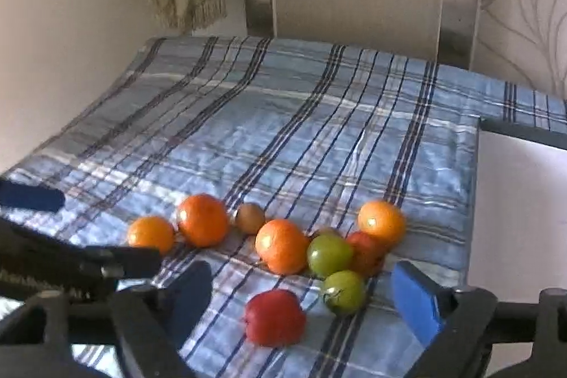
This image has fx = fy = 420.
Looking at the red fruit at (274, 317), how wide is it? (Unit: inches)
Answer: 1.3 inches.
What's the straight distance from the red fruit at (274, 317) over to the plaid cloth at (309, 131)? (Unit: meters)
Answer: 0.257 meters.
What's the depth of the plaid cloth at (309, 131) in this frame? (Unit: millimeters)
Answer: 445 millimeters.
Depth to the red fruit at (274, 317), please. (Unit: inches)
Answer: 8.6 inches.
